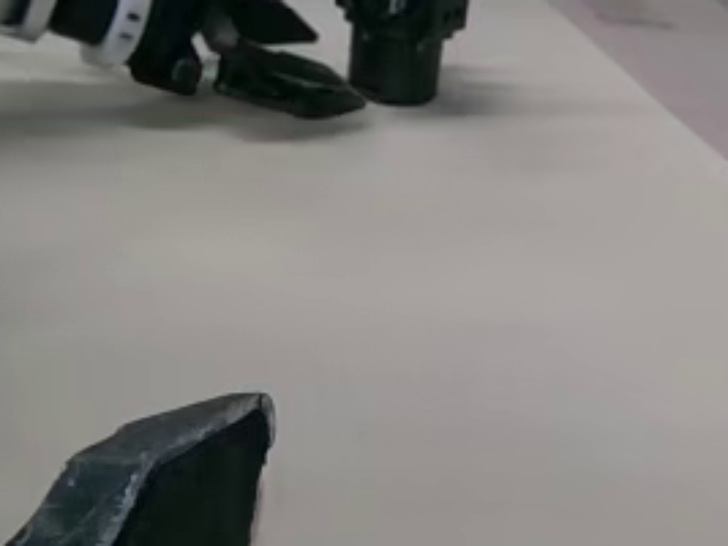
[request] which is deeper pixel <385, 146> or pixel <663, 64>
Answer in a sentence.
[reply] I think pixel <663, 64>.
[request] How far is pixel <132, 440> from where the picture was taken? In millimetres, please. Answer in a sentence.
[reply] Its depth is about 82mm.
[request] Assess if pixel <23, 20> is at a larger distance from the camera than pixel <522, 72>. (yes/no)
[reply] no
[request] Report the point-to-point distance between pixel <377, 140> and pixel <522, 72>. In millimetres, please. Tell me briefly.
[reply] 143mm or so.
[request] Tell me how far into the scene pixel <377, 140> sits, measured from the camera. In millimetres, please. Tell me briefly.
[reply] Around 508mm.
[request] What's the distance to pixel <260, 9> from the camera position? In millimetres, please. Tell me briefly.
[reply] Approximately 517mm.
